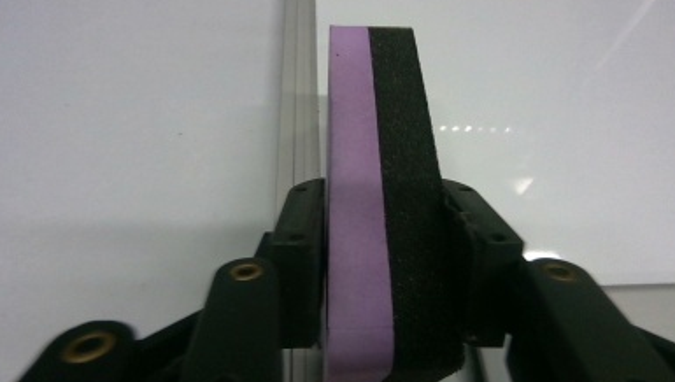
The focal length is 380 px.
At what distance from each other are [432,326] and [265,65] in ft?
0.552

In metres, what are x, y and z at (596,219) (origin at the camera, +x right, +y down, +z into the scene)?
(0.108, 0.012, 0.155)

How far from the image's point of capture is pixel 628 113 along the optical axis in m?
0.190

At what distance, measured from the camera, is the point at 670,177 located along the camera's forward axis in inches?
6.66

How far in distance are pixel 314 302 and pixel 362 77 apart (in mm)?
60

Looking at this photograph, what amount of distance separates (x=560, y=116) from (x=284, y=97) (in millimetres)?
135

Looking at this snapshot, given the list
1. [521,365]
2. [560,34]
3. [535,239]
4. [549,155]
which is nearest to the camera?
[521,365]

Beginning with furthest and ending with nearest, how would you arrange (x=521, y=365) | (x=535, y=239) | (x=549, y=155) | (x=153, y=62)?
(x=153, y=62) > (x=549, y=155) > (x=535, y=239) > (x=521, y=365)

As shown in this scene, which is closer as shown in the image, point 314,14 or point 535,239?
point 535,239

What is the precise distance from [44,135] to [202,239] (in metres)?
0.093

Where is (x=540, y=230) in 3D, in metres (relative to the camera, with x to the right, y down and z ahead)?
(0.082, 0.016, 0.151)

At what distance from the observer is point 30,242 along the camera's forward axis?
14.3cm

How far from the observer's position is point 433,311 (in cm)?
7.5

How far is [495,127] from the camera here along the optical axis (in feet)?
0.590

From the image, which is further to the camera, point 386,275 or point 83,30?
point 83,30

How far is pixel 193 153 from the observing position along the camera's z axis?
16.9 cm

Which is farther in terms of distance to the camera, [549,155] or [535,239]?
[549,155]

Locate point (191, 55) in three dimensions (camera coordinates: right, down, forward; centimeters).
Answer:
(-7.7, -7.2, 20.4)

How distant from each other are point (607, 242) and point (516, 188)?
41mm

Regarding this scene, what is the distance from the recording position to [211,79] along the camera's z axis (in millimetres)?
195

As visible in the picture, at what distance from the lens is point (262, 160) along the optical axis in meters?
0.169

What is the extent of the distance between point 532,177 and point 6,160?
8.89 inches

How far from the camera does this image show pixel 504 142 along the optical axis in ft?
0.573
